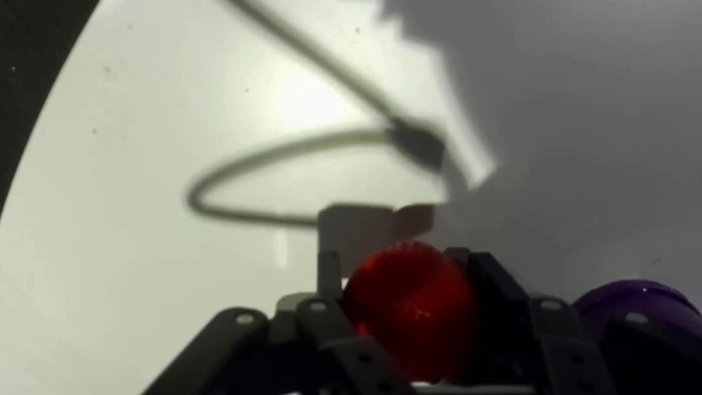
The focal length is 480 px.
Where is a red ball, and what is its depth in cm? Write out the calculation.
Pixel: (408, 295)
Endpoints: (365, 261), (468, 355)
Apparent size = sqrt((468 - 365)**2 + (355 - 261)**2) = 139 px
Actual size ~ 4.2 cm
Depth = focal length * actual size / apparent size = 480 * 4.2 / 139 = 14.5 cm
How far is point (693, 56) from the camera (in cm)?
14.6
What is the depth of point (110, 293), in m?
0.22
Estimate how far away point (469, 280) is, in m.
0.16
